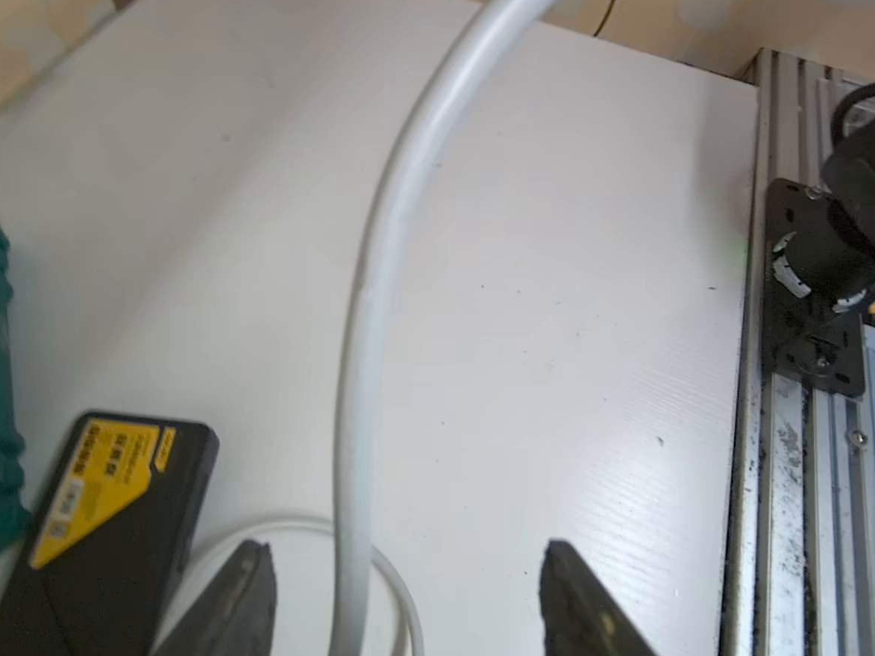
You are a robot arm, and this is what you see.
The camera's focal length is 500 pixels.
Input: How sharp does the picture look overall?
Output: Slightly soft, with blurry gripper tips
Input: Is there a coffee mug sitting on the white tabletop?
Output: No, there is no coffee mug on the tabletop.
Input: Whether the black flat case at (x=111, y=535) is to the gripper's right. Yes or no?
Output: No.
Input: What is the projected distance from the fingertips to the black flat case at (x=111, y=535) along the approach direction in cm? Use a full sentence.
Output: Projected onto the approach axis, the distance from the fingertips to the black flat case at (x=111, y=535) comes to 13.3 centimetres.
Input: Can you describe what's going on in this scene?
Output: A white work surface is seen from above, with a thick pale tube or cable curving across the view and two dark gripper tips at the bottom edge. A black flat item with a yellow label lies on the left beside a ridged teal object, and a thinner white cable loops near the bottom. Along the right runs a metal rail with a black fixture mounted on it.
